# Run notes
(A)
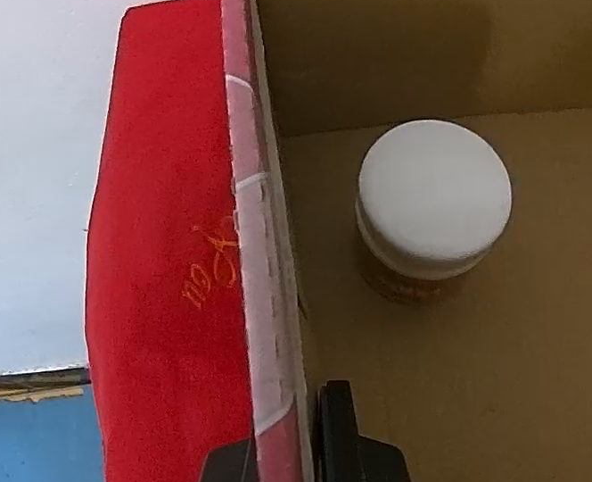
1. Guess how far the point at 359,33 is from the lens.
around 149 millimeters
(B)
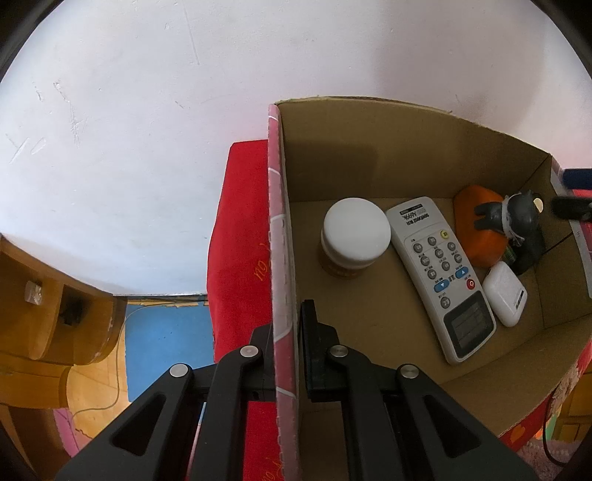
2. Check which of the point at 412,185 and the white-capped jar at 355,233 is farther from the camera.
the point at 412,185
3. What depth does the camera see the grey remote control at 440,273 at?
around 146 millimeters
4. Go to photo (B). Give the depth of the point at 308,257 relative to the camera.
around 172 millimeters
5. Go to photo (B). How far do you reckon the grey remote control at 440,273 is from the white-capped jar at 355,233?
around 82 millimeters
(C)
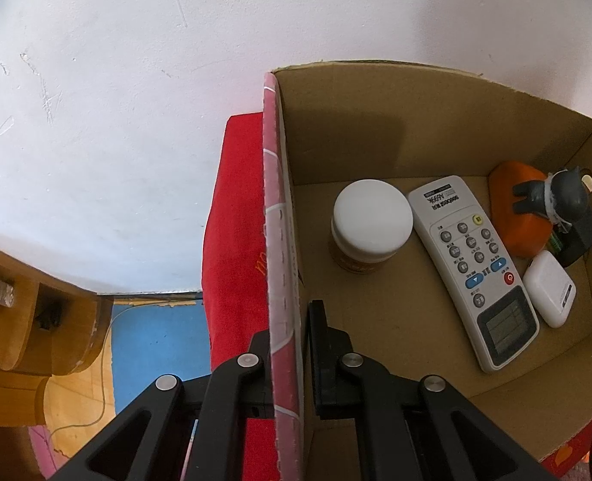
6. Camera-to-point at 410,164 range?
around 175 millimeters
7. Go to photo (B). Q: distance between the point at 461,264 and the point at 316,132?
around 149 millimeters
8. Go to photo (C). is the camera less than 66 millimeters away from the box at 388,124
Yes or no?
no
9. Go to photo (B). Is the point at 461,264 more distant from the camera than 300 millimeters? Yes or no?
no
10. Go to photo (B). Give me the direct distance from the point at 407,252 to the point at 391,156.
around 73 millimeters
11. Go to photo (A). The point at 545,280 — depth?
around 161 millimeters
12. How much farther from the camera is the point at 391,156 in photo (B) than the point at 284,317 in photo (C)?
81 millimeters
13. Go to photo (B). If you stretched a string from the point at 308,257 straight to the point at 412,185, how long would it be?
around 112 millimeters
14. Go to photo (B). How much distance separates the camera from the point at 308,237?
around 179 millimeters
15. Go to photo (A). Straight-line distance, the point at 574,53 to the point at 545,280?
around 76 millimeters
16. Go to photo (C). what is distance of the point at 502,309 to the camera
around 132 millimeters
